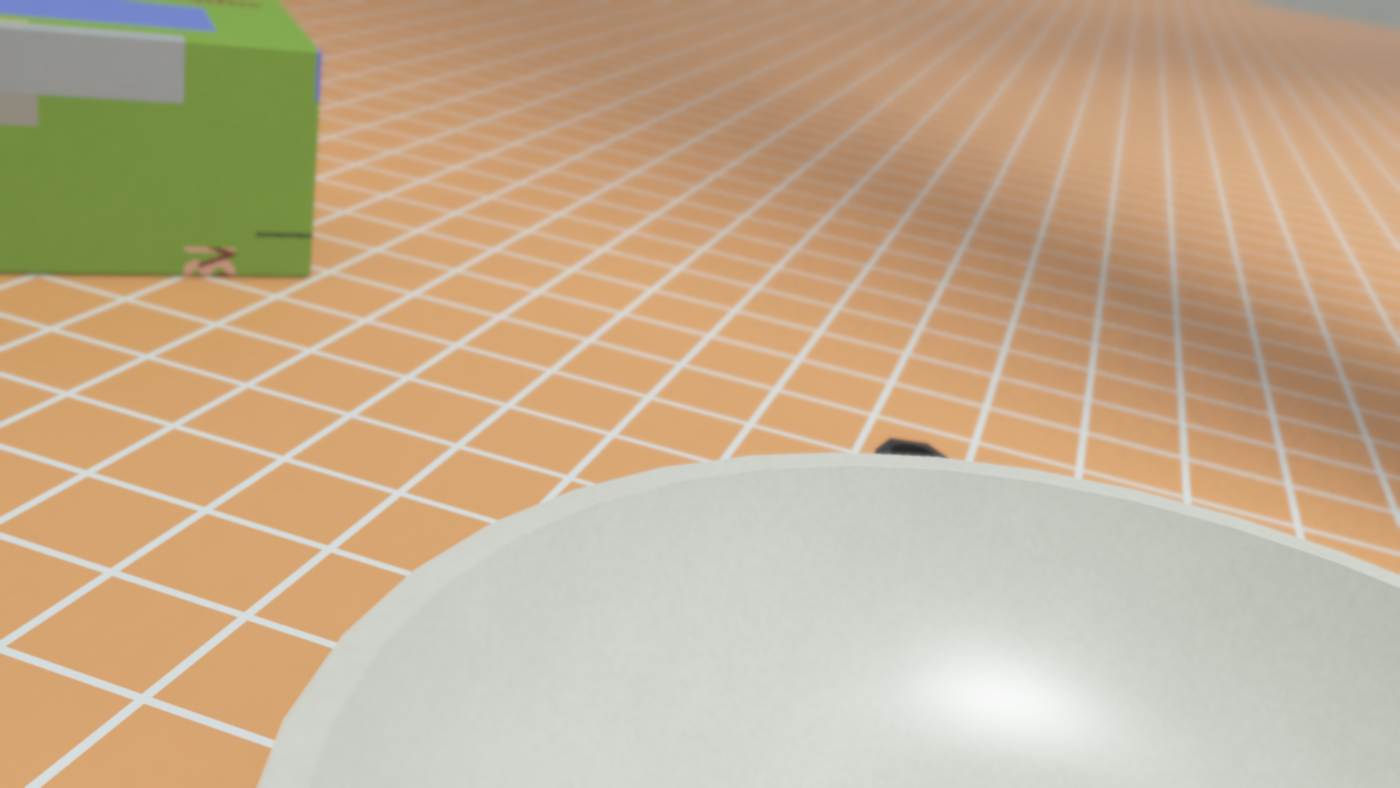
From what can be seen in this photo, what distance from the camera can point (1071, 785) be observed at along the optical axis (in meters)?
0.131

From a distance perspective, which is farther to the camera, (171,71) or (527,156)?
(527,156)

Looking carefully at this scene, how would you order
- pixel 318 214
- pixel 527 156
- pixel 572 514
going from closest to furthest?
pixel 572 514
pixel 318 214
pixel 527 156

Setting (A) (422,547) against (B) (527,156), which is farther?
(B) (527,156)

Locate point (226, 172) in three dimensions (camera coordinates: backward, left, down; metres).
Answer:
(-0.227, 0.077, -0.036)

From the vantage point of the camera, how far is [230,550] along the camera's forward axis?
0.157 meters

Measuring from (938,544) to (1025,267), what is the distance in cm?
19.3

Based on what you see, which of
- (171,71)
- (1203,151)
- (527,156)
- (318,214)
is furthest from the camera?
(1203,151)

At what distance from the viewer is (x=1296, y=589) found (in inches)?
5.39

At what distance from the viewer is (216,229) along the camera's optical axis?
23.0cm

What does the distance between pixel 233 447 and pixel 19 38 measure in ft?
0.254

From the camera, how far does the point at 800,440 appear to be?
0.689 feet

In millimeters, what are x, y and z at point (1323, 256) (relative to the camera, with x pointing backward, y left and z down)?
(-381, -171, -38)

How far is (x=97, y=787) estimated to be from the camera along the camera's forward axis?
119 millimetres

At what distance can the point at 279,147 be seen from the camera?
229mm

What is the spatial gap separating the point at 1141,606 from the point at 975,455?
7.6 cm

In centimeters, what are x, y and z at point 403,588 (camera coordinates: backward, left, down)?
(-10.5, 2.3, 1.5)

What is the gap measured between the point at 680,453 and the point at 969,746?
76 millimetres

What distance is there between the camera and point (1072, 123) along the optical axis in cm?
51.9

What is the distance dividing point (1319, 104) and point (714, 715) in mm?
666

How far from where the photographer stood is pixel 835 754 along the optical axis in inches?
5.06

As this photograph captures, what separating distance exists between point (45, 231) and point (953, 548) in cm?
15.7
